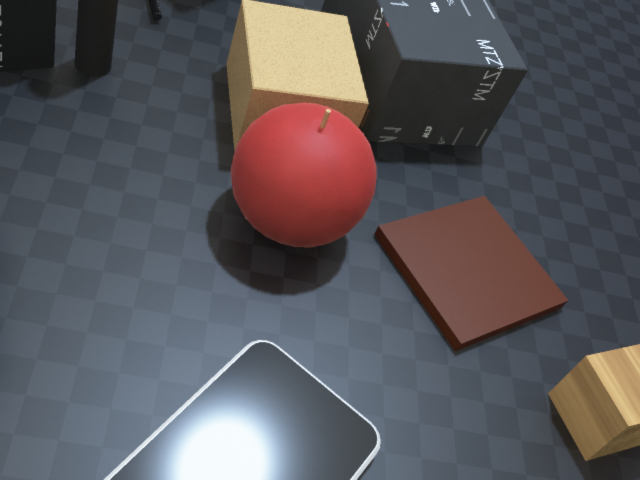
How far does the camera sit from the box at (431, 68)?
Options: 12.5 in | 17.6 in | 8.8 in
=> 17.6 in
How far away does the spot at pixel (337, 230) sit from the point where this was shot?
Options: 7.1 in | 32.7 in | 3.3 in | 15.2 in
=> 15.2 in
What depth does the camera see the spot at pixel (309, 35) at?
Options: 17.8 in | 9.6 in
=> 17.8 in
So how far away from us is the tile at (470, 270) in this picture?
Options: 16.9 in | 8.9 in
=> 16.9 in
